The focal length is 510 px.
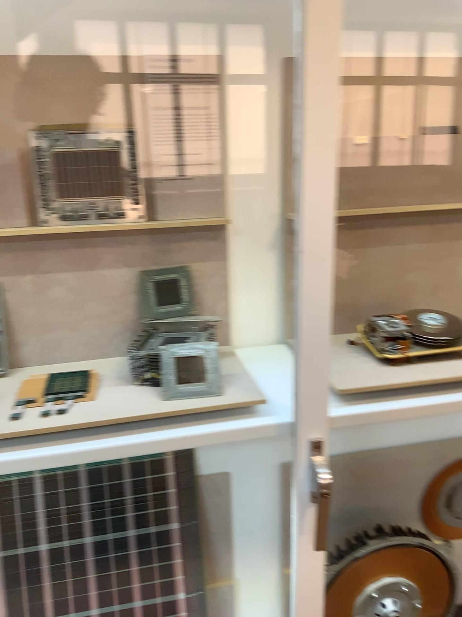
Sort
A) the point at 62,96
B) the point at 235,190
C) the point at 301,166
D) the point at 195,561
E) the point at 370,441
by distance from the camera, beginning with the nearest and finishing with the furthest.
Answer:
the point at 301,166 < the point at 62,96 < the point at 235,190 < the point at 195,561 < the point at 370,441

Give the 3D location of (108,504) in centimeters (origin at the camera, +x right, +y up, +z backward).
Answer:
(-29, -47, -121)

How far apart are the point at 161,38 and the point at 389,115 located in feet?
1.67

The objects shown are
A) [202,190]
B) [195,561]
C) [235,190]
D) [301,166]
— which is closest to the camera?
[301,166]

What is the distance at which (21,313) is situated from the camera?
1061 mm

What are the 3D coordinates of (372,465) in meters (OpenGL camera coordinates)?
(0.39, -0.44, -1.39)

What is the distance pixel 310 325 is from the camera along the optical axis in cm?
79

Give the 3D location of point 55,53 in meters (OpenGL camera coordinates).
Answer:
(-0.33, 0.47, -0.98)

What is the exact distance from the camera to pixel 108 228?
3.10ft

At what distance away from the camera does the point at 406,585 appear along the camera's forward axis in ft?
4.27

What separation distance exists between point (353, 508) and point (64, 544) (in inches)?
29.9

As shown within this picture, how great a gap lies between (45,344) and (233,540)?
735 mm

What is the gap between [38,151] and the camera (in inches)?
36.9

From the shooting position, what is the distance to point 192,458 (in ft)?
4.17

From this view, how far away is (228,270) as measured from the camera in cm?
115

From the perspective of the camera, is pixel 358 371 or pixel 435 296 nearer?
pixel 358 371

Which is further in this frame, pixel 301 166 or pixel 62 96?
pixel 62 96

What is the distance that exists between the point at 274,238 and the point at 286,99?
0.97 ft

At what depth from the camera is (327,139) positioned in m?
0.72

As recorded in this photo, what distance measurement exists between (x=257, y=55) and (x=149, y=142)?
284 mm

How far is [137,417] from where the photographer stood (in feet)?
2.82

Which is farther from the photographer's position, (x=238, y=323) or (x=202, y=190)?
(x=238, y=323)

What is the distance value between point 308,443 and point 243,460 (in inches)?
19.8
